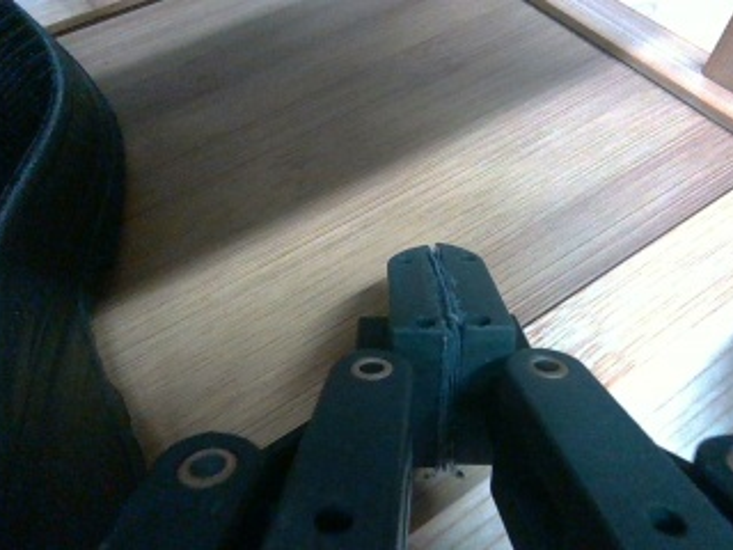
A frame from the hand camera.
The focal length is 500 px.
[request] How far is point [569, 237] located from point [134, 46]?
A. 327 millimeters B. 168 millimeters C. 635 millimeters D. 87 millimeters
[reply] B
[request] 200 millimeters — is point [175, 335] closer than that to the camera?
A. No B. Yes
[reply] B
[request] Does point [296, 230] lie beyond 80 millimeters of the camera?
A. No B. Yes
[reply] B
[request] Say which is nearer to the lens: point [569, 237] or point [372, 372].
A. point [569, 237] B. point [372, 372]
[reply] B
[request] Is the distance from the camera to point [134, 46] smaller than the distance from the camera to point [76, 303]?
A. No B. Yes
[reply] A
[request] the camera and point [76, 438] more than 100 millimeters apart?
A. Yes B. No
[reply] B
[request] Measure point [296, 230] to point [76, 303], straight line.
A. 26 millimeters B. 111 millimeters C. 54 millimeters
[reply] C
